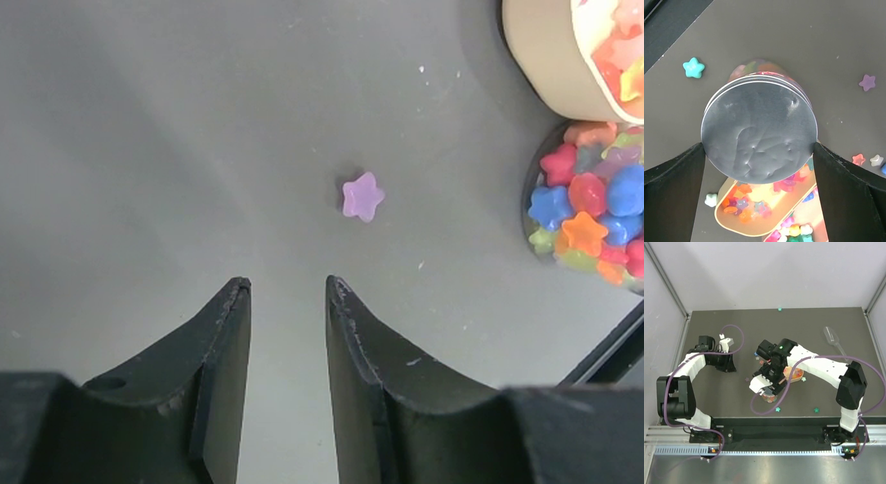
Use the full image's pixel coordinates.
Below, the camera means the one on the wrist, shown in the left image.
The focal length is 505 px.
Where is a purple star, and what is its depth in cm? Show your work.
Location: (362, 196)
Endpoints: (352, 180), (371, 219)
Apparent size = sqrt((371 - 352)^2 + (219 - 180)^2) = 43 px
True size: about 2.0 cm
Depth = focal length * true size / apparent size = 505 * 2.0 / 43 = 23.5 cm
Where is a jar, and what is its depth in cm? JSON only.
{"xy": [616, 214], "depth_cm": 22.8}
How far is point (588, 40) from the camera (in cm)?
25.4
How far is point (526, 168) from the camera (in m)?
0.264
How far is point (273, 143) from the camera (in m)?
0.205
